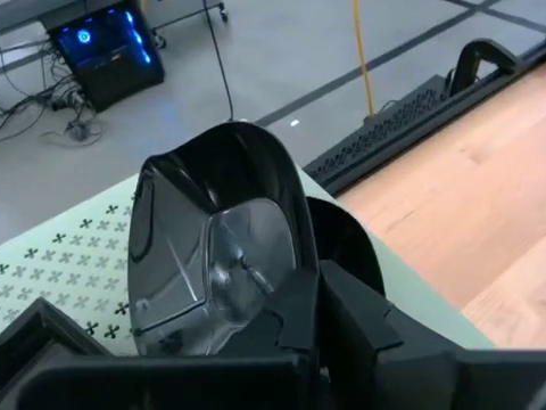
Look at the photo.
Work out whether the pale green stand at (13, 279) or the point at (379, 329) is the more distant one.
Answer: the pale green stand at (13, 279)
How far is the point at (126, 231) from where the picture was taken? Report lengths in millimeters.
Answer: 203 millimeters
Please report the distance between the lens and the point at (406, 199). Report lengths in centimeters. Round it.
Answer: 38 centimeters
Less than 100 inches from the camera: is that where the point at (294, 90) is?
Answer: yes
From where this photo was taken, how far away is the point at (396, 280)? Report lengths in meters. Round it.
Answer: 0.16 meters
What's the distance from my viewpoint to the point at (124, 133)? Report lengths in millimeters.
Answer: 1968 millimeters
